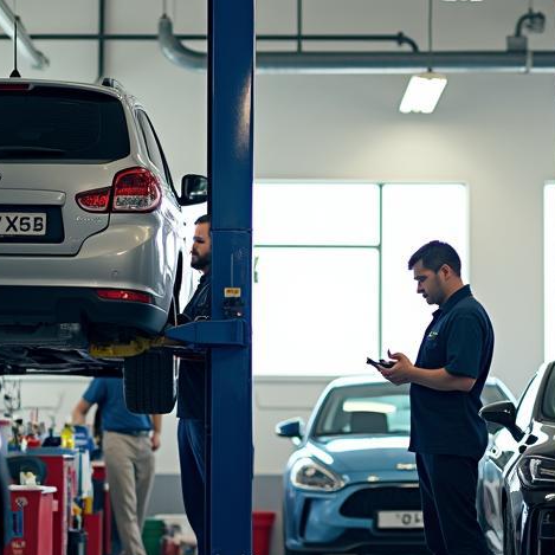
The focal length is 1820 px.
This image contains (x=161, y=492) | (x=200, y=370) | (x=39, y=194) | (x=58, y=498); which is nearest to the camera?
(x=39, y=194)

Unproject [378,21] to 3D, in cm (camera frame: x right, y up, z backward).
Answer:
(117, 296, -2127)

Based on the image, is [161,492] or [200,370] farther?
[161,492]

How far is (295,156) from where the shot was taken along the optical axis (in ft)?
69.3

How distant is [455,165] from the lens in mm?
21143

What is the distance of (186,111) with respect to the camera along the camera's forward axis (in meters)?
21.2

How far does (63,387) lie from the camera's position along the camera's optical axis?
20.3m

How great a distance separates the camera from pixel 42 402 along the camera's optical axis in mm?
20252

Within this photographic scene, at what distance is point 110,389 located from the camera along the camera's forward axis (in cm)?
1468

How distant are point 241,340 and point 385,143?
1141 cm

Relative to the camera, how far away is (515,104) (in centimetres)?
2128

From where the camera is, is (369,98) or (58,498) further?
(369,98)

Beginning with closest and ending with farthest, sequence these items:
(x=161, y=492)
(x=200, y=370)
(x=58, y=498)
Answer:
(x=200, y=370), (x=58, y=498), (x=161, y=492)

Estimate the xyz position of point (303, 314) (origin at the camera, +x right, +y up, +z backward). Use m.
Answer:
(0.30, -0.42, -20.92)

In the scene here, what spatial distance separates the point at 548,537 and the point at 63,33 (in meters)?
13.5

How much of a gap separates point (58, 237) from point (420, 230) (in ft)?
42.4

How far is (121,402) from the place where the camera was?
14500 mm

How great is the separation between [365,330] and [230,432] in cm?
1094

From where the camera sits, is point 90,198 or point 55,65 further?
point 55,65

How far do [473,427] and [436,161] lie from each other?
1273 centimetres

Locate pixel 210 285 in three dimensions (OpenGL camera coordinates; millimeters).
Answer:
(-373, -46, -10123)

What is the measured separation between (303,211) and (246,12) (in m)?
10.7

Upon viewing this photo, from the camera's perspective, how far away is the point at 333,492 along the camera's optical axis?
14.3 m
